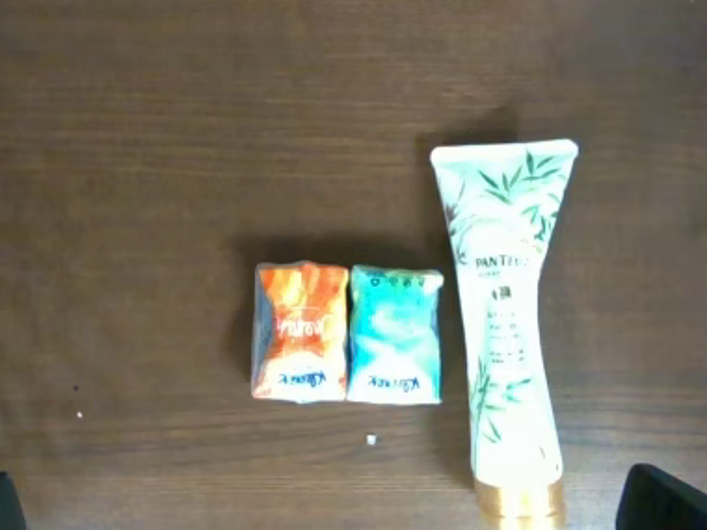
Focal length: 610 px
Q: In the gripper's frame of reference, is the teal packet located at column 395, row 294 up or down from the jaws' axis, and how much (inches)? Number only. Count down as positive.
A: 2.9
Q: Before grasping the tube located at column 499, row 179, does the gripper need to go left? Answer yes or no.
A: no
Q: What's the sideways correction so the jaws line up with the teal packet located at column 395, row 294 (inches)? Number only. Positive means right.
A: 1.5
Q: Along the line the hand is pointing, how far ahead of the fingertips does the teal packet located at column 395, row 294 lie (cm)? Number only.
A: 22.0
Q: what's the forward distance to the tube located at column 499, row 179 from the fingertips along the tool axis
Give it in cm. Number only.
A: 24.6
